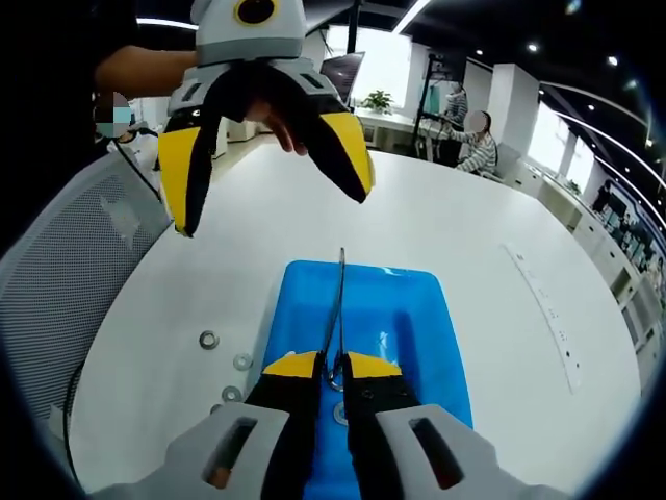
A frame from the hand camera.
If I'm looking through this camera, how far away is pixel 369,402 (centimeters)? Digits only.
6.4
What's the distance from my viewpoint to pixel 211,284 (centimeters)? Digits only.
20.4
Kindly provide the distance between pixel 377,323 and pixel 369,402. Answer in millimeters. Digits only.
128
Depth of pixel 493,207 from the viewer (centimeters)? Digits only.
44.9
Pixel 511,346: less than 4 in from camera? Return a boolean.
false
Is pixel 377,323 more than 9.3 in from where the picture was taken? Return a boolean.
false
